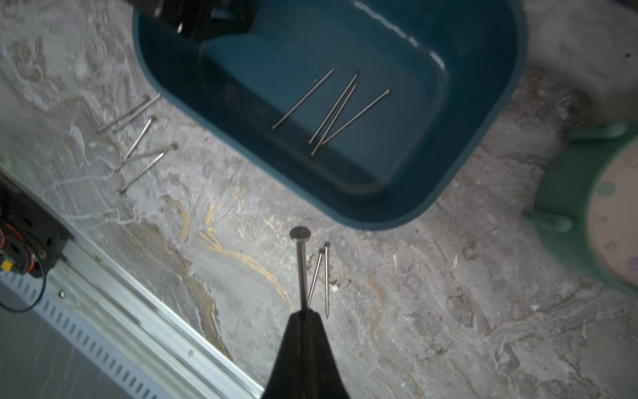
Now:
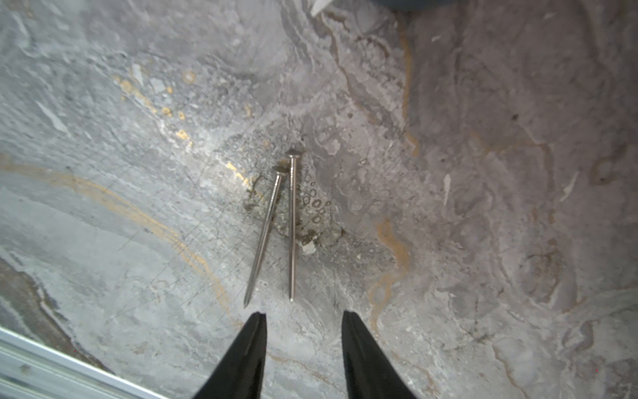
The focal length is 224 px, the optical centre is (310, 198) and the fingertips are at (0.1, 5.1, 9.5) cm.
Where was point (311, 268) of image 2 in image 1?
[336, 299]
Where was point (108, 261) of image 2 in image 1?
[245, 292]
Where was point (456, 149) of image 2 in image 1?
[395, 244]
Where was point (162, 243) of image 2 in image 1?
[270, 284]
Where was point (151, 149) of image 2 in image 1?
[272, 244]
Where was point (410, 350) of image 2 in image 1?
[397, 358]
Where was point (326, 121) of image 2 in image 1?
[338, 233]
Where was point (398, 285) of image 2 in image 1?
[382, 311]
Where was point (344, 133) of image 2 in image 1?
[346, 238]
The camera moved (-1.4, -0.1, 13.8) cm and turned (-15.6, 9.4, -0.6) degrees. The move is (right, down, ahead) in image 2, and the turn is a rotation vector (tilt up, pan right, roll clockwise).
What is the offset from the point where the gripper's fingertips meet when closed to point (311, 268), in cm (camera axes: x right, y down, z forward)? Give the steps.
Match in image 1: (336, 299)
Lens distortion: small, but non-square pixels can throw off triangulation
Depth ≈ 11.0 cm
Right of the camera ≈ 0.1 cm
Down from the camera ≈ 3.2 cm
From the fingertips = (right, down, depth) - fingertips = (0.1, 3.2, 11.0) - (0.1, 5.1, 9.5) = (0.0, -1.9, 1.5) cm
Is that point where the fingertips would close? no
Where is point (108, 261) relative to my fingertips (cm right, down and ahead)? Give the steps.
Match in image 1: (245, 292)
Lens distortion: small
Corrected for the turn = (245, 292) rotated by (15.6, -9.4, 0.6) degrees = (208, 229)
Parallax in x = 208 - 108 = 100 px
Pixels from centre = 208 - 310 = -102 px
Depth = (focal length * move right - pixels from centre * move ahead) / parallax = (224 * (-1.4) - (-102) * 13.8) / 100 = (-313.6 - (-1407.6)) / 100 = 1094 / 100 = 10.9 cm
Right of the camera ≈ -9.8 cm
Down from the camera ≈ 2.9 cm
From the fingertips = (right, down, depth) - fingertips = (-9.8, 2.9, 10.9) - (0.1, 5.1, 9.5) = (-9.9, -2.2, 1.4) cm
Is that point where the fingertips would close? no
